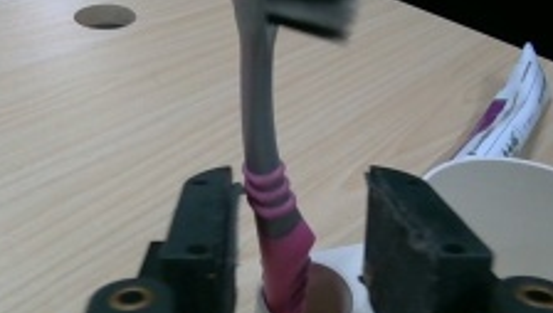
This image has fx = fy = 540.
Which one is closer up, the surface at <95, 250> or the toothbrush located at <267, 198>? toothbrush located at <267, 198>
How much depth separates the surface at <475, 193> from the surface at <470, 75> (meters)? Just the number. 0.260
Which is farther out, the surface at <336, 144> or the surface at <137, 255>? surface at <336, 144>
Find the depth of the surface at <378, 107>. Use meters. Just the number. 0.374
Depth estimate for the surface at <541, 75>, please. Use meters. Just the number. 0.384
